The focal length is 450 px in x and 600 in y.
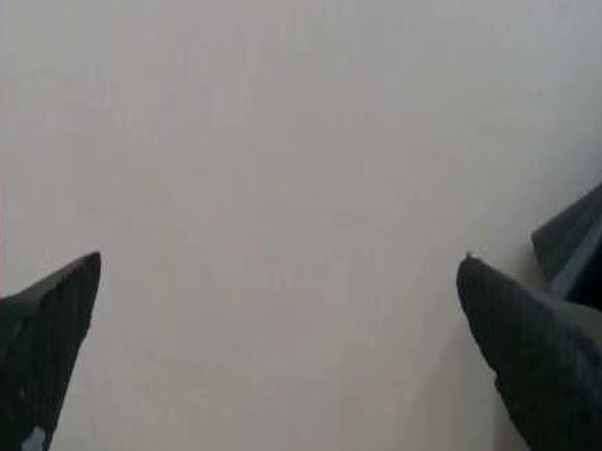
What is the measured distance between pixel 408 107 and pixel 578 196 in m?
0.154

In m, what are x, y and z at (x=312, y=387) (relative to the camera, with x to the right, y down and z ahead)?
(0.011, 0.113, 0.422)

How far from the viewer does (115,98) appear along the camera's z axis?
1.320 ft

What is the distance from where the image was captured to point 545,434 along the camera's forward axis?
3.54 inches

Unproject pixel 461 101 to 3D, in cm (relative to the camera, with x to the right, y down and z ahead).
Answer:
(13.4, -7.8, 41.3)

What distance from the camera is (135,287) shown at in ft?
1.351

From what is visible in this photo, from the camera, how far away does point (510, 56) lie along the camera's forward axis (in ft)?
1.350

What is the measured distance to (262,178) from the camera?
16.18 inches

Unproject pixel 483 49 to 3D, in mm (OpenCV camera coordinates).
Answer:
(151, -109, 411)

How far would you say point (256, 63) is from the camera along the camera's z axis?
40.6 centimetres

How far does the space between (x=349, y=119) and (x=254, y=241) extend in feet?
0.379

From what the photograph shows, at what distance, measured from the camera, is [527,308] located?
0.099m

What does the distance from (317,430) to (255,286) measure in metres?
0.118

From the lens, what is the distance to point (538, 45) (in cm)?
41.2

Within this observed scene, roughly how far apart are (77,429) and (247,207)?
0.776 feet

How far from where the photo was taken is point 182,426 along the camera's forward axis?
16.54 inches

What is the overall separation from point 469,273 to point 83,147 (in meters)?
0.378

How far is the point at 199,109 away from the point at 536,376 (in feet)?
1.167
